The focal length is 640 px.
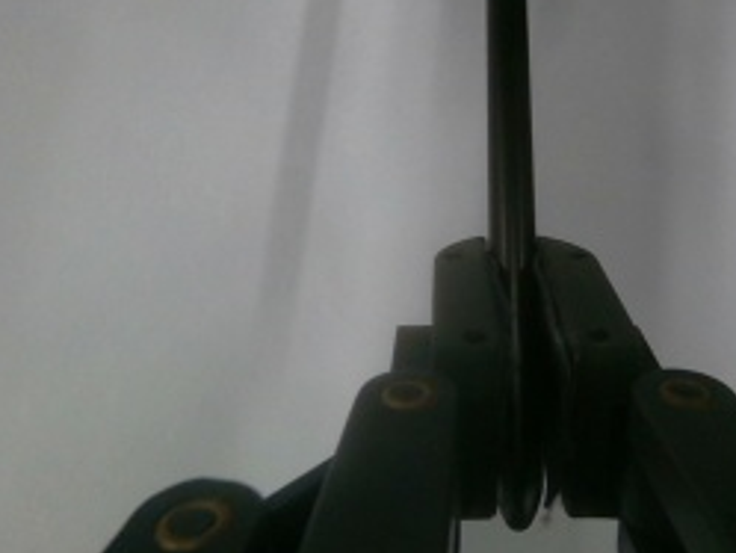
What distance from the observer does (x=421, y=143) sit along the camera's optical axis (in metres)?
0.167

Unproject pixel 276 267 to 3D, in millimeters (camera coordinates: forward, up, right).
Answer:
(161, 2, -22)

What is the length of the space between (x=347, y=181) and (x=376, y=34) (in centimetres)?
4.2

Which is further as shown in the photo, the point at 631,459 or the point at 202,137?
the point at 202,137

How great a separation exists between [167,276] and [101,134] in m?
0.039

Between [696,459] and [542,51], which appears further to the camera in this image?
[542,51]

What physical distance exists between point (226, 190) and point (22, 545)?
0.089 metres

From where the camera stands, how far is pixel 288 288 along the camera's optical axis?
0.526ft

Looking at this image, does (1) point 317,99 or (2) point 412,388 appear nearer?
(2) point 412,388

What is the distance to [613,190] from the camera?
0.167 meters

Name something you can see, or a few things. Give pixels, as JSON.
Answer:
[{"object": "black pen", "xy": [509, 119]}]

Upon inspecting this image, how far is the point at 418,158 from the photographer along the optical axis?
0.167 m

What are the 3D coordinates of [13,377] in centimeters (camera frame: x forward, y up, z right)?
(15.5, -2.2, -7.8)

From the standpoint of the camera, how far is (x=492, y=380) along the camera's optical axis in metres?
0.078

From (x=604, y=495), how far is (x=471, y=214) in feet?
0.319

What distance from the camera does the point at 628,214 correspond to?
167mm

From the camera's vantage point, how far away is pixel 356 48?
0.171 m

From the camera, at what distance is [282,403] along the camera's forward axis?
15.6 centimetres
